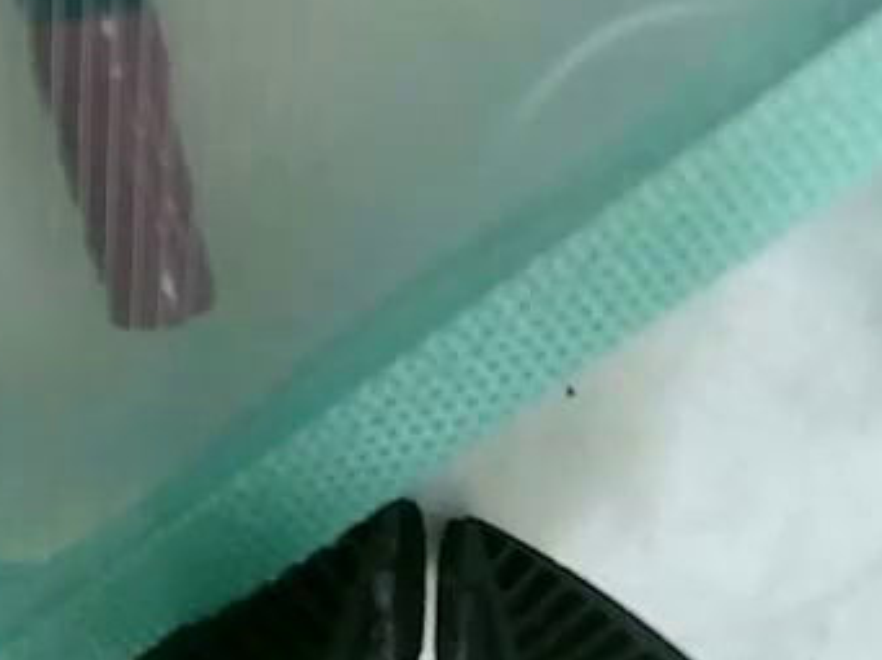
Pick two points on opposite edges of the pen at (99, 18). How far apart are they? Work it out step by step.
True size ≈ 1.0 cm
Edges: (31, 36), (151, 5)
Size in the image = √((151 − 31)² + (36 − 5)²) = 124 px
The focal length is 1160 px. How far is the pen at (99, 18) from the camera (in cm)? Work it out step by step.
Distance = focal length × true size / size in the image = 1160 × 1.0 / 124 = 9.4 cm
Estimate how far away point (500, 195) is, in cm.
11.8
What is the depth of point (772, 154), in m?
0.091
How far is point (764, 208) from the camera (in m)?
0.092
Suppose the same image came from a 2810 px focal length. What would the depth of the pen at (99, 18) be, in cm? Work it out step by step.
Distance = focal length × true size / size in the image = 2810 × 1.0 / 124 = 22.7 cm
